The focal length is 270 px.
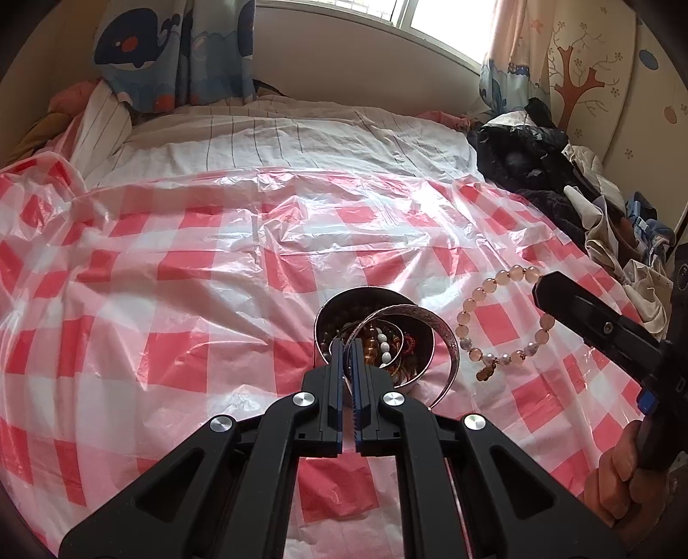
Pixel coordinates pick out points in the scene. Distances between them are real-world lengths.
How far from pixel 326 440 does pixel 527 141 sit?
2.880 feet

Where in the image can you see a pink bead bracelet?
(482, 296)

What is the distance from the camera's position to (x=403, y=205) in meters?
0.445

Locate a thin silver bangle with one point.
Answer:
(446, 337)

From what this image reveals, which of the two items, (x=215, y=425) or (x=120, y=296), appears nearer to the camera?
(x=215, y=425)

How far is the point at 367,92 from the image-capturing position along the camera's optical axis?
86.3cm

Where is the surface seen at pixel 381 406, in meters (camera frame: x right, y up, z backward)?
(0.013, -0.041, -0.078)

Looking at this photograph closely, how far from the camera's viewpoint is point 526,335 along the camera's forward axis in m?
0.264

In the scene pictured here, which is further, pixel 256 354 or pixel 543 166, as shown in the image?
pixel 543 166

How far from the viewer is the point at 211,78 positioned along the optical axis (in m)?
0.551

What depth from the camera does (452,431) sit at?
6.9 cm

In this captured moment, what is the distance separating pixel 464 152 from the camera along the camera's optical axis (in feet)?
2.587

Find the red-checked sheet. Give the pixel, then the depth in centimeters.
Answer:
[180, 267], 22.1 centimeters

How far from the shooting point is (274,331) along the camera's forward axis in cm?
22.8

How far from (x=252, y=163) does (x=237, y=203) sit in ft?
0.561

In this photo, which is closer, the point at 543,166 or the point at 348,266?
the point at 348,266

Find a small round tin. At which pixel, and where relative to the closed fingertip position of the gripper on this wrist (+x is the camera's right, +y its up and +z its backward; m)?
(339, 301), offset (-0.002, 0.016, -0.098)

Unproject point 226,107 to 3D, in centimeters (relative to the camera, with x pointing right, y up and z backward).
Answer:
(-33.2, 49.6, -59.1)

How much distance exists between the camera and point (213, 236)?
0.288 meters

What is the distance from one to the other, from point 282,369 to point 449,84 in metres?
1.358

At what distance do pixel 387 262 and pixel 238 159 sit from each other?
1.249ft
